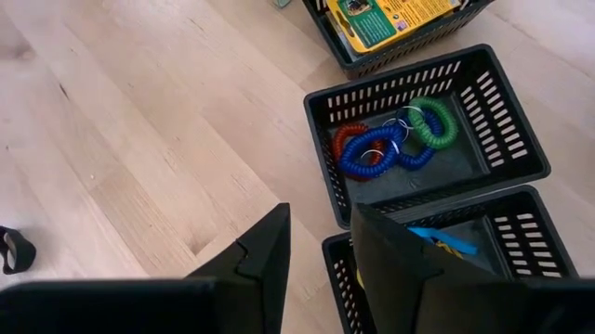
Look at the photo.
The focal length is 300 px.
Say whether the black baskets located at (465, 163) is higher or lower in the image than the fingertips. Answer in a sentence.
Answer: The black baskets located at (465, 163) is higher in the image.
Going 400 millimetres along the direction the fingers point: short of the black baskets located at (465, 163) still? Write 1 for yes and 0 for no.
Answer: 0
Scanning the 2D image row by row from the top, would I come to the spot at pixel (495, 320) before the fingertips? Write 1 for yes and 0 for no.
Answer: 0.
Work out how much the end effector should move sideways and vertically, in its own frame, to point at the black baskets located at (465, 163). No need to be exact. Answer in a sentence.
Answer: It's 141 millimetres right and 38 millimetres down.
